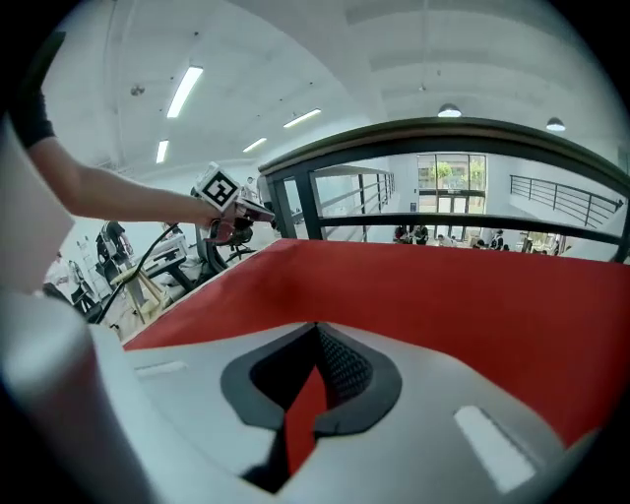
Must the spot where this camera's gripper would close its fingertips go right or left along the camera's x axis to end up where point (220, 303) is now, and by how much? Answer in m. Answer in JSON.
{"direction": "left", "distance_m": 0.158}

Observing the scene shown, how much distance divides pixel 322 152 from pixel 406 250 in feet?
1.085

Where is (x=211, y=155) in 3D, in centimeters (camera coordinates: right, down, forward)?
(-380.1, -341.1, 415.6)

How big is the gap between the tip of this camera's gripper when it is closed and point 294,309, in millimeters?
89

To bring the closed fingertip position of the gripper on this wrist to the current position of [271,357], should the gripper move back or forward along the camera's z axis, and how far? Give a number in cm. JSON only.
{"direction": "back", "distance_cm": 4.1}

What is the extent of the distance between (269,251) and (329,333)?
341 millimetres

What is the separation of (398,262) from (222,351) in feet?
0.857

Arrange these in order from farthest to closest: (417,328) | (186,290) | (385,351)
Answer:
(186,290) > (417,328) > (385,351)

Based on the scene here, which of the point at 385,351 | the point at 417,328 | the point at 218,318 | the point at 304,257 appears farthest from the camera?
the point at 304,257

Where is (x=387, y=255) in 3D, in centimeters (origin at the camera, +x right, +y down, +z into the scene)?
(13.2, 1.1, 26.5)

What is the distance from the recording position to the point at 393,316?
149mm

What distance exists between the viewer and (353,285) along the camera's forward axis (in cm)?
21.1

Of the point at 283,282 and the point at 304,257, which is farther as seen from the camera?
the point at 304,257

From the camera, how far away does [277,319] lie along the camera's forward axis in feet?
0.583

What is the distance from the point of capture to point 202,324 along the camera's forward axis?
0.181 meters

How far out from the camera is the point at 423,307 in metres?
0.146

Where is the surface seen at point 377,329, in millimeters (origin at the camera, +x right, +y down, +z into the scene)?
(63, 83, 139)

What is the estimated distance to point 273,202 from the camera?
570mm

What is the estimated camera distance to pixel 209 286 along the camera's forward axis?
0.902ft

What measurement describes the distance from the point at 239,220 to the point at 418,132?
462 millimetres

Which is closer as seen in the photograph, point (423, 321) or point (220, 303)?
point (423, 321)

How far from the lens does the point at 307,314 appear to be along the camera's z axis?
0.579ft

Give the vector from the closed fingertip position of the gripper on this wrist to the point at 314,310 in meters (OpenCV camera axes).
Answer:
(0.004, 0.024, 0.075)

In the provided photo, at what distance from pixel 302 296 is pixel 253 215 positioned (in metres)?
0.232

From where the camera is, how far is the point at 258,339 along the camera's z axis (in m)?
0.079

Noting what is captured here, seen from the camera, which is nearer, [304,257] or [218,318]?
[218,318]

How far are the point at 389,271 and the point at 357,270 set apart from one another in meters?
0.051
